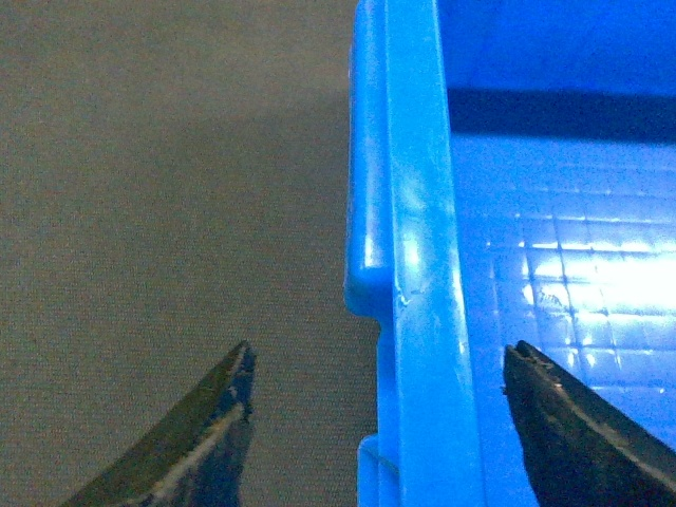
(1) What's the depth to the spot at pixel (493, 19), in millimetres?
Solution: The spot at pixel (493, 19) appears at a camera distance of 258 millimetres.
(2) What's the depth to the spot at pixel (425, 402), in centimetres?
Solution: From the lens, the spot at pixel (425, 402) is about 7.7 centimetres away.
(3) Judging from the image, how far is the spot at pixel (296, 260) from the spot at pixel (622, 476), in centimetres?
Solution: From the spot at pixel (296, 260) to the spot at pixel (622, 476) it is 21.5 centimetres.
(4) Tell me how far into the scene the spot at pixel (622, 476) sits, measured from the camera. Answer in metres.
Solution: Looking through the camera, the spot at pixel (622, 476) is about 0.069 metres away.
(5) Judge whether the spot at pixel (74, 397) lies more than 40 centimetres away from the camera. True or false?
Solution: False
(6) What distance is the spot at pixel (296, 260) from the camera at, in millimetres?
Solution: Along the camera's viewing axis, the spot at pixel (296, 260) is 266 millimetres out.
